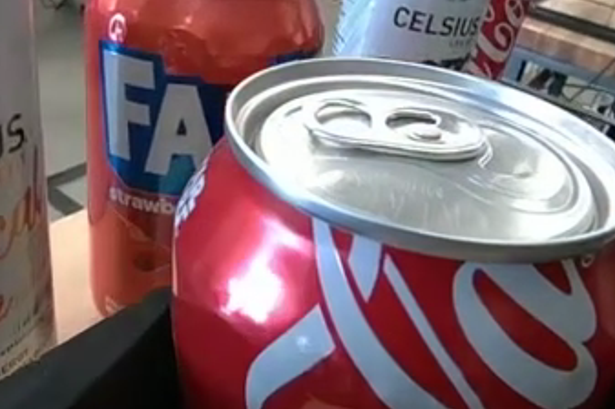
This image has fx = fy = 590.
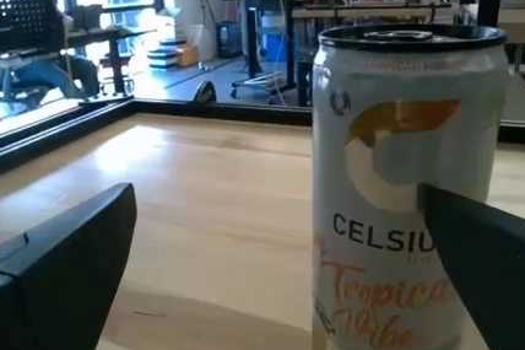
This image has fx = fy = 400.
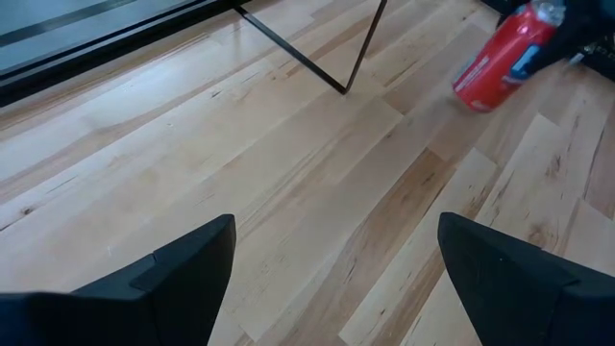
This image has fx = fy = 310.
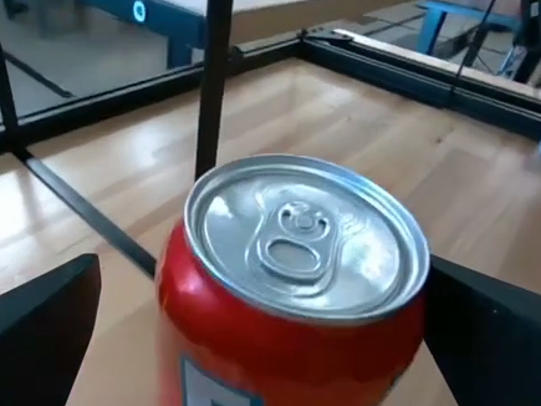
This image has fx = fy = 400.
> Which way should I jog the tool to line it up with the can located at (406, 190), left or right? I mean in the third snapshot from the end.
right
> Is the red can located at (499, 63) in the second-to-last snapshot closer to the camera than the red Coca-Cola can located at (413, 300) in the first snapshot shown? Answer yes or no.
No.
